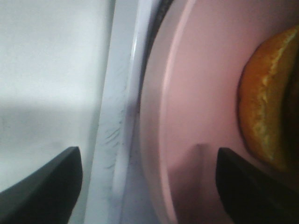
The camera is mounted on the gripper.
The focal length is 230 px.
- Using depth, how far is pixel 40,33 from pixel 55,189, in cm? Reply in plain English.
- The distance from pixel 40,33 to pixel 55,189 is 10.0 cm.
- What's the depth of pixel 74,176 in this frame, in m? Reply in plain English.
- Pixel 74,176 sits 0.108 m from the camera.
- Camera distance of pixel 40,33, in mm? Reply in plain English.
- The depth of pixel 40,33 is 145 mm.
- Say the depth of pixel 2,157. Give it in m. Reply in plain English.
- The camera is separated from pixel 2,157 by 0.139 m.
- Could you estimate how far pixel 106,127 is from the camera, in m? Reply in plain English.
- In this image, the depth of pixel 106,127 is roughly 0.144 m.
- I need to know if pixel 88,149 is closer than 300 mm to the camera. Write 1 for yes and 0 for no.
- 1
